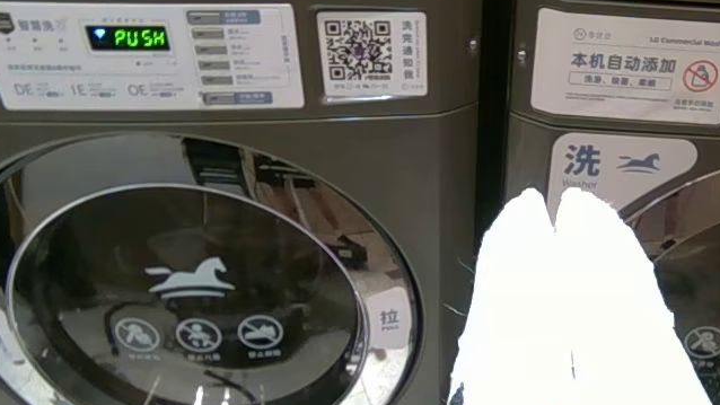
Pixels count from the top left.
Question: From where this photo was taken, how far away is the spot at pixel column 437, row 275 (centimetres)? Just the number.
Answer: 87.9

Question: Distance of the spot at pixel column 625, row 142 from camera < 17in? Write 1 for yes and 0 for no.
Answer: 0

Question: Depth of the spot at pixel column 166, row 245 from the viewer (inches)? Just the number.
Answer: 34.4

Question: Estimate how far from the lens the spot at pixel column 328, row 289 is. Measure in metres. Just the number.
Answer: 0.895

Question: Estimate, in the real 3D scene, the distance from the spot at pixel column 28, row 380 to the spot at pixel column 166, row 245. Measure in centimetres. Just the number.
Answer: 29.1

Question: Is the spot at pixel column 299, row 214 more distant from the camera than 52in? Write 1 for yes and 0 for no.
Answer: 0

